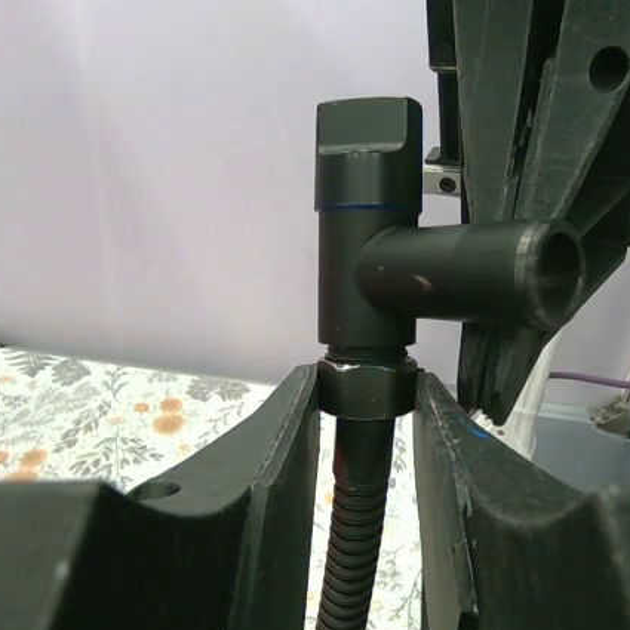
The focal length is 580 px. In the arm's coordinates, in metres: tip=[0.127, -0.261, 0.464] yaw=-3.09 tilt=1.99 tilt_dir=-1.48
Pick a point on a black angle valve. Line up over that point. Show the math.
Black angle valve: at (381, 233)
Going straight down, the gripper lands at: (366, 382)
Offset right in the picture ≈ 0.000 m
Offset up in the picture ≈ -0.001 m
Picture right, in the arm's axes = (cos(yaw), sin(yaw)) = (cos(-3.09), sin(-3.09)) = (-0.999, -0.052)
Picture up, in the arm's axes = (-sin(yaw), cos(yaw)) = (0.052, -0.999)
Move = offset right * picture right + offset up * picture up = 0.000 * (-0.999, -0.052) + (-0.001) * (0.052, -0.999) = (0.000, 0.001) m
Goal = tip + move = (0.127, -0.261) + (0.000, 0.001) = (0.127, -0.260) m
Distance to move = sqrt(0.000^2 + 0.001^2) = 0.001 m
Lined up to begin with (within 0.02 m)? 0.001 < 0.02, so yes
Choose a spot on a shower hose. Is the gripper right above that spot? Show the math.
Shower hose: at (346, 559)
Going straight down, the gripper lands at: (366, 382)
Offset right in the picture ≈ -0.002 m
Offset up in the picture ≈ -0.025 m
Picture right, in the arm's axes = (cos(yaw), sin(yaw)) = (cos(-3.09), sin(-3.09)) = (-0.999, -0.052)
Picture up, in the arm's axes = (-sin(yaw), cos(yaw)) = (0.052, -0.999)
Move = offset right * picture right + offset up * picture up = -0.002 * (-0.999, -0.052) + (-0.025) * (0.052, -0.999) = (0.001, 0.025) m
Goal = tip + move = (0.127, -0.261) + (0.001, 0.025) = (0.128, -0.236) m
Distance to move = sqrt(0.001^2 + 0.025^2) = 0.025 m
Lined up (within 0.02 m)? 0.025 >= 0.02, so no
